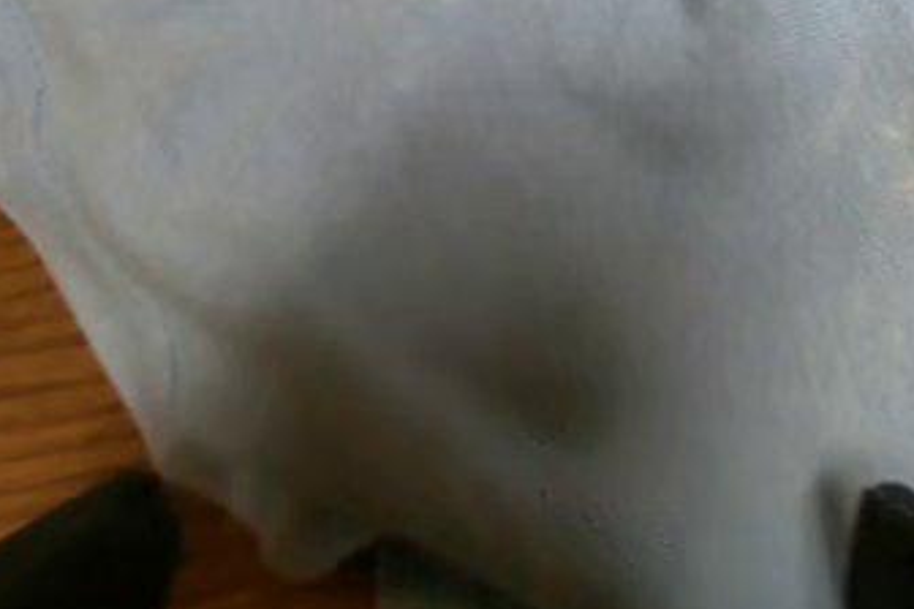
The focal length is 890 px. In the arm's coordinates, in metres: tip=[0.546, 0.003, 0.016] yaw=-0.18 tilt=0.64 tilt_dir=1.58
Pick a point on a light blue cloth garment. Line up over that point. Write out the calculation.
Light blue cloth garment: pixel (678, 110)
Where the gripper would land: (528, 493)
Gap right in the picture ≈ 0.019 m
Gap up in the picture ≈ 0.050 m
Picture right, in the arm's axes = (cos(yaw), sin(yaw)) = (cos(-0.18), sin(-0.18)) = (0.984, -0.179)
Picture up, in the arm's axes = (-sin(yaw), cos(yaw)) = (0.179, 0.984)
Move = gap right × picture right + gap up × picture up = 0.019 × (0.984, -0.179) + 0.050 × (0.179, 0.984) = (0.028, 0.046) m
Goal = tip + move = (0.546, 0.003) + (0.028, 0.046) = (0.574, 0.049) m
Length of the move = √(0.028² + 0.046²) = 0.054 m
Already lined up (within 0.02 m)? 0.054 ≥ 0.02, so no
